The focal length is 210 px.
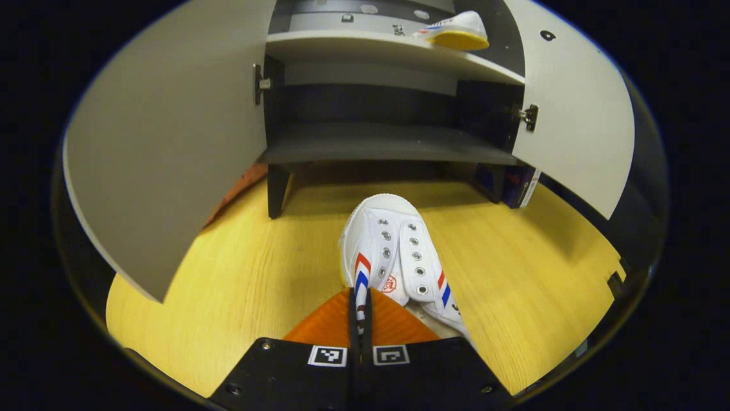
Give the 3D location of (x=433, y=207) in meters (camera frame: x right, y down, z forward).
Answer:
(0.125, 0.005, 0.363)

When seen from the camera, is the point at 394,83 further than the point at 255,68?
Yes

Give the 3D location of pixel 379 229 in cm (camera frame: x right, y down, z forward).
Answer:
(1.3, 2.4, 17.8)

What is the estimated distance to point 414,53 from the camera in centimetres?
25.1

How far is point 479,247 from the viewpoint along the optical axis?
27.5 cm

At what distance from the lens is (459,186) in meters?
0.450

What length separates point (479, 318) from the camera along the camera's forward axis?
17.2cm

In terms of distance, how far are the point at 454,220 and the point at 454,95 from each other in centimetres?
43.4

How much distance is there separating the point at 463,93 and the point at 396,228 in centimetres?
53.6

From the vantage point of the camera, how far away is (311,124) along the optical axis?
40.6cm

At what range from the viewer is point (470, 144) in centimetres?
35.9

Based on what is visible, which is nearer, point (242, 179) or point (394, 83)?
point (242, 179)

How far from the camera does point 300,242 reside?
0.880 feet

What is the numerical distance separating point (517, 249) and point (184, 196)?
41.2cm

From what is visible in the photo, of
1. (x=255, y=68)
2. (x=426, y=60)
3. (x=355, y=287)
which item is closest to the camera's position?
(x=355, y=287)

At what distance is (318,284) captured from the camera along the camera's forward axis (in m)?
0.213

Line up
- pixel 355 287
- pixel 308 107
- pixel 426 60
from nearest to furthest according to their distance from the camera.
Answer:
pixel 355 287
pixel 426 60
pixel 308 107

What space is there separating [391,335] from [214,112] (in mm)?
198

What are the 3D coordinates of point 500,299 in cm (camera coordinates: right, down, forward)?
(17.0, 13.3, 19.1)

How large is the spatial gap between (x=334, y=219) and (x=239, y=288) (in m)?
0.182

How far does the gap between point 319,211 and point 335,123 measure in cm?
24.5

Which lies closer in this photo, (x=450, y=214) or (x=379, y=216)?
(x=379, y=216)

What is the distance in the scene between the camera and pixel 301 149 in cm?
24.9
